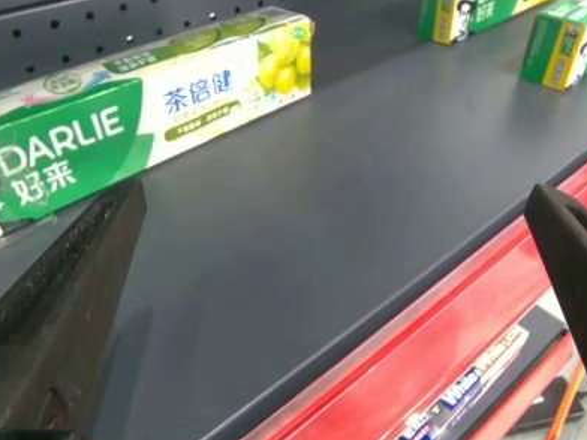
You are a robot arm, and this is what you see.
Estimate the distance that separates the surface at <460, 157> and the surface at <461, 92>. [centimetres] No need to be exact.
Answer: Approximately 8 centimetres.
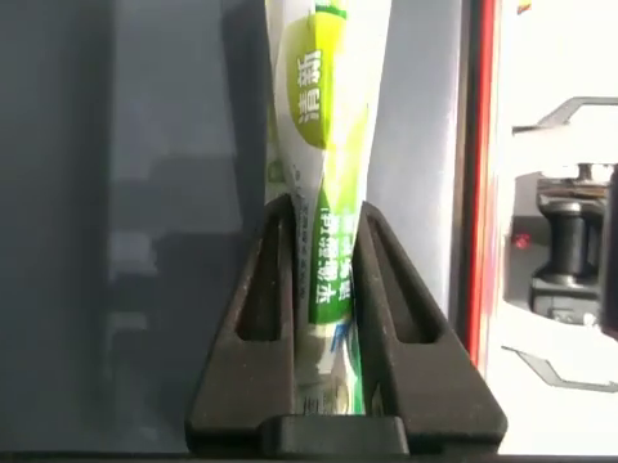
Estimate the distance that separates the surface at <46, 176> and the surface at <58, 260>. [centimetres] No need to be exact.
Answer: Approximately 3 centimetres.
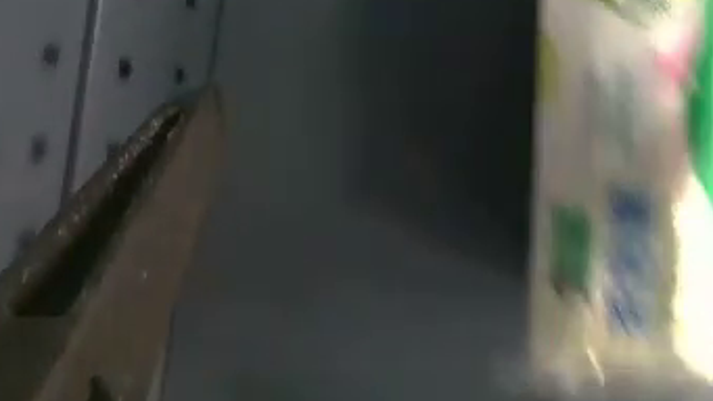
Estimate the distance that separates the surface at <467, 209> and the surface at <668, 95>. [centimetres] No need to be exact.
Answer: Approximately 9 centimetres.
